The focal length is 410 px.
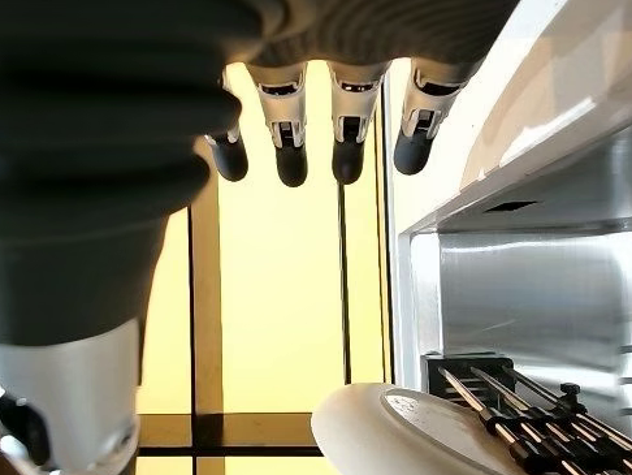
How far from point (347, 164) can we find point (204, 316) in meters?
0.630

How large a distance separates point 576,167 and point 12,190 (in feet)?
0.528

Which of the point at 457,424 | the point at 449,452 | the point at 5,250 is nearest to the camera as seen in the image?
the point at 5,250

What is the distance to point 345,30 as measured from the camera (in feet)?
0.280

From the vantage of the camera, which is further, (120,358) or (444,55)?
(444,55)

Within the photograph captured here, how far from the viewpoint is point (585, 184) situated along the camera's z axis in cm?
18.4

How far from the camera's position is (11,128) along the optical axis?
0.145 feet

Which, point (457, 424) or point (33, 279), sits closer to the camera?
point (33, 279)

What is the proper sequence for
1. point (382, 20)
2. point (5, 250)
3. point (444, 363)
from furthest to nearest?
point (444, 363)
point (382, 20)
point (5, 250)

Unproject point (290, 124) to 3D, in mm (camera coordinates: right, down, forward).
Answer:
(-9, -41, 155)

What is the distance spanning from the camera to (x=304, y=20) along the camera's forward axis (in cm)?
7.6

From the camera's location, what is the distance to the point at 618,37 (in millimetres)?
111

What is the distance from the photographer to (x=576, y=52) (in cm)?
13.4

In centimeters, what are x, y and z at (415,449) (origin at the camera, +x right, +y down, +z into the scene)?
(4.4, 9.5, 17.8)

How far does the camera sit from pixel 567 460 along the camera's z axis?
215 millimetres

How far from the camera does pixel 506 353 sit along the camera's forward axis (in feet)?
1.639

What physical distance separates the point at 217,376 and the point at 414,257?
0.418 m

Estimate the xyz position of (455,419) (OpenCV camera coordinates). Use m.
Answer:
(0.091, 0.119, 0.263)

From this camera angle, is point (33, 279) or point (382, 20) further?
point (382, 20)

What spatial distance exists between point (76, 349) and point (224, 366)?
0.716 m

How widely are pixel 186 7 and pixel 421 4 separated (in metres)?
0.046

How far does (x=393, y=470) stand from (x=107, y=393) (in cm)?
14.7

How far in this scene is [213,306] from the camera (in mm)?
740
